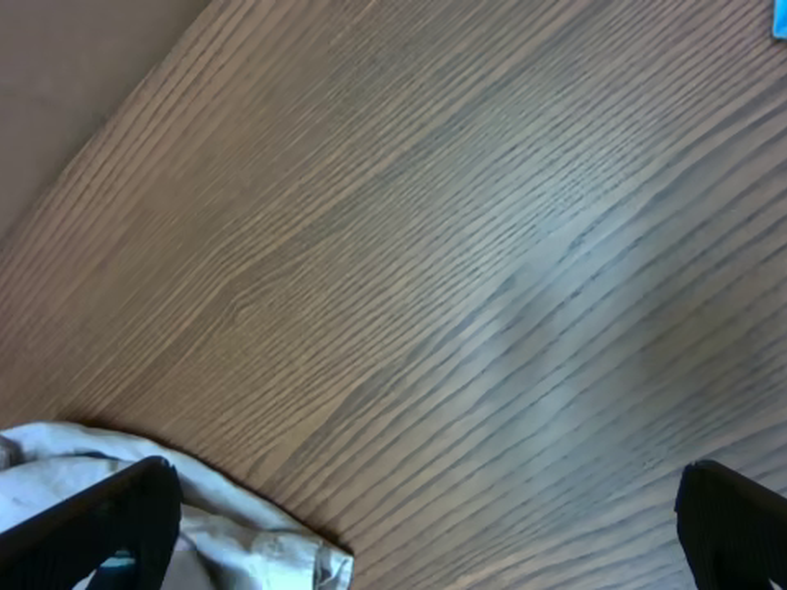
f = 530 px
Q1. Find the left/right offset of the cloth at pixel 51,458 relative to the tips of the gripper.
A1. left 26.5 cm

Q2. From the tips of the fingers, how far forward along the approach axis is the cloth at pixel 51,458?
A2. 21.4 cm

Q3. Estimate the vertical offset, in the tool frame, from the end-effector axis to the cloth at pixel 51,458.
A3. down 18.7 cm

